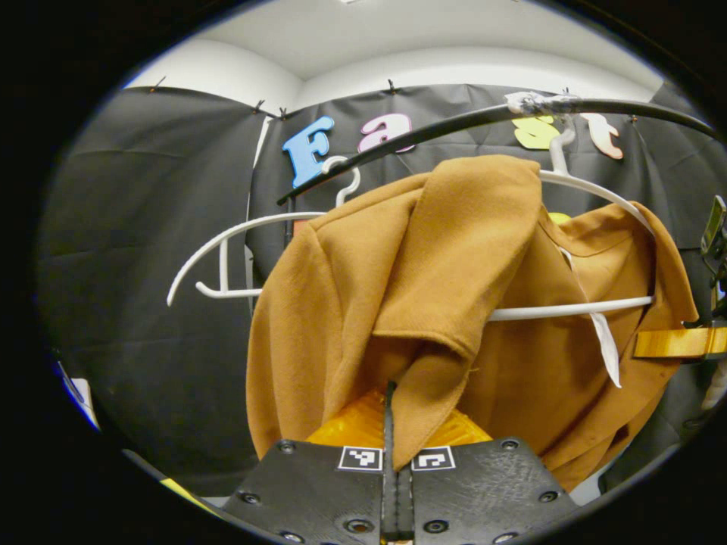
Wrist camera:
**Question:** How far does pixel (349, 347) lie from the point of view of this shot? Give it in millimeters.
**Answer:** It's roughly 92 millimeters from the lens.

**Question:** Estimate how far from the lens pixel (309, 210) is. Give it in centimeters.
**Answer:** Somewhere near 83.8 centimeters.

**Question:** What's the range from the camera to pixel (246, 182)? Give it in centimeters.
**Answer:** The depth is 84.7 centimeters.

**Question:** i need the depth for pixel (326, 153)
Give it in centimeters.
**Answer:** Roughly 79.7 centimeters from the viewpoint.

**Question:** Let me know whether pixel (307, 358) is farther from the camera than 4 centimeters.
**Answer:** yes

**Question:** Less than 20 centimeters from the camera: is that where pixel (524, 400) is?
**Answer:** yes

